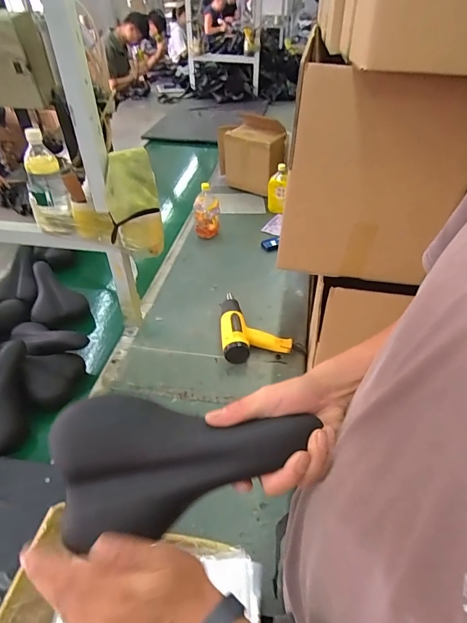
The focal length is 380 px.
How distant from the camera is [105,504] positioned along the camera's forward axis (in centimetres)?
35.0

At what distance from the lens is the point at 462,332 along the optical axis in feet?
0.731

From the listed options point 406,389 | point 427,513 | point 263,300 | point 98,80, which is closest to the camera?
point 427,513

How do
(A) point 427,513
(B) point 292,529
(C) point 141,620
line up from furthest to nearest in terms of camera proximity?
(B) point 292,529
(C) point 141,620
(A) point 427,513

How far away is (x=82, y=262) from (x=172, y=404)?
2.541 feet

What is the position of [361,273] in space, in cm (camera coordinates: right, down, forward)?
(25.4, -7.2, 75.4)

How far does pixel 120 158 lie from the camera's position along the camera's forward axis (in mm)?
870

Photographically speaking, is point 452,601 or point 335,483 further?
point 335,483

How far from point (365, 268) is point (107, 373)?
685 millimetres

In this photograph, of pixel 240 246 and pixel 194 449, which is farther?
pixel 240 246

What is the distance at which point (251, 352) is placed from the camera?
3.410 feet

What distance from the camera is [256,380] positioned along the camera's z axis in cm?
99.4

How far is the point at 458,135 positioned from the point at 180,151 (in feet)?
7.367

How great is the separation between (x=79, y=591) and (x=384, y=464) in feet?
0.914

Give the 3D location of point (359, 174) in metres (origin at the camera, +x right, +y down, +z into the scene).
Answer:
(0.213, -0.226, 0.647)

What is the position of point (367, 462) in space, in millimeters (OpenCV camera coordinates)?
(104, 118, 286)

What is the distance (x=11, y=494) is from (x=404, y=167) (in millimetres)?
927

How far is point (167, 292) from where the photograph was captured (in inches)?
49.79

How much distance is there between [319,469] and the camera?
354mm

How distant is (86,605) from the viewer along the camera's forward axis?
0.317 meters

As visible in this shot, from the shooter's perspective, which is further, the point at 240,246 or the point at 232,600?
the point at 240,246

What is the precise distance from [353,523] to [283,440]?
0.094m

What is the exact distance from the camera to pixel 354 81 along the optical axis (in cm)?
56.2
